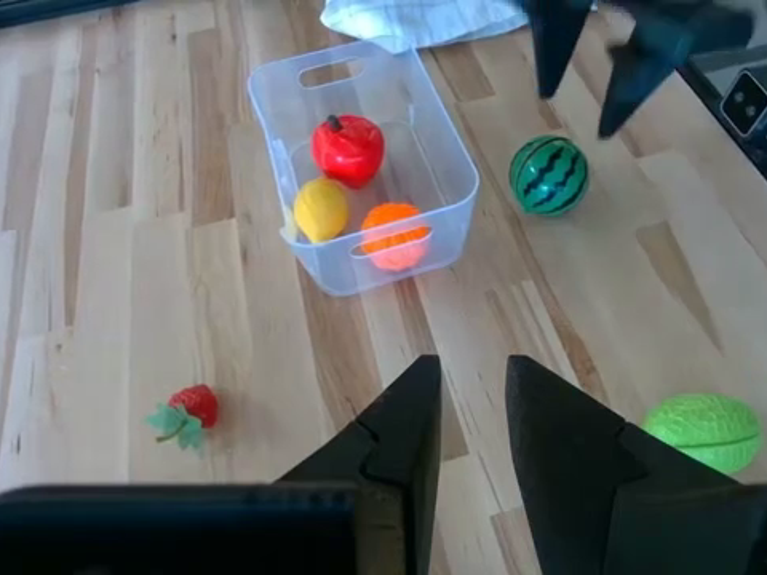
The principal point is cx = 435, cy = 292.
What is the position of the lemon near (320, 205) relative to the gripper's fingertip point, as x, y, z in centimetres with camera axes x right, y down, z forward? (-9.6, -8.5, 27.8)
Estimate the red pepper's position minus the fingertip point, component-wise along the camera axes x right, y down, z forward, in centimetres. (-7.9, -13.6, 29.8)
